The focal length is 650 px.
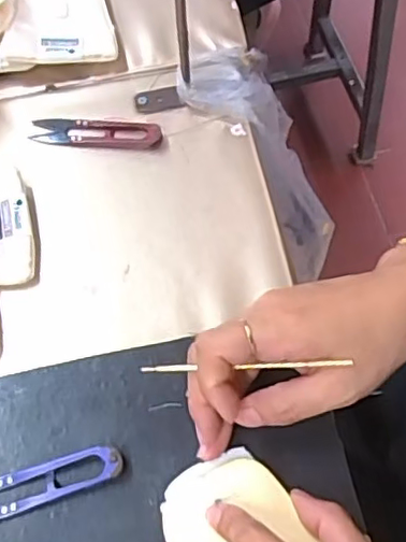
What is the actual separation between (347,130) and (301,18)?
254 mm

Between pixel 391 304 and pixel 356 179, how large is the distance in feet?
3.479

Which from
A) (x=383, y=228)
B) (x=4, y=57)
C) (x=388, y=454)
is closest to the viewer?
(x=388, y=454)

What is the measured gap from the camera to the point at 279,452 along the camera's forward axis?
0.372 metres

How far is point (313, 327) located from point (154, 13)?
1.177 ft

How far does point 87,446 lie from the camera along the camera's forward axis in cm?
36.6

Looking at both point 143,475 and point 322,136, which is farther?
point 322,136

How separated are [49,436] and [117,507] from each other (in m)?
0.055

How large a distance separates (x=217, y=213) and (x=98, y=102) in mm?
137

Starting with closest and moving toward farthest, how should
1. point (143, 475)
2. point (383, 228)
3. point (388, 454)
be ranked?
point (143, 475)
point (388, 454)
point (383, 228)

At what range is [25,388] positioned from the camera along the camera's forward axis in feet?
1.246

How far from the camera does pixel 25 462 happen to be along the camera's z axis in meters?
0.362

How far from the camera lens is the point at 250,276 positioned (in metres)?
0.436

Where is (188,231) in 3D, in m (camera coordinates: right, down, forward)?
(-0.010, -0.028, 0.456)

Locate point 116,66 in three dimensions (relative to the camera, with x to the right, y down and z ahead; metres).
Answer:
(-0.069, -0.163, 0.513)

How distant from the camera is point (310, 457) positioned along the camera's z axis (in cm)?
37.1

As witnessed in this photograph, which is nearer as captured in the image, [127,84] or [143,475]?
[143,475]

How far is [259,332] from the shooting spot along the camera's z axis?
1.035ft

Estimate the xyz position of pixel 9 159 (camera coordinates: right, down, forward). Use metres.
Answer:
(-0.146, -0.084, 0.483)

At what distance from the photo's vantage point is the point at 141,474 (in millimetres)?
360

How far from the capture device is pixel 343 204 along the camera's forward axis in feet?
4.279

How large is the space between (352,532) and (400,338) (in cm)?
9.6

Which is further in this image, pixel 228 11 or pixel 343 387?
pixel 228 11
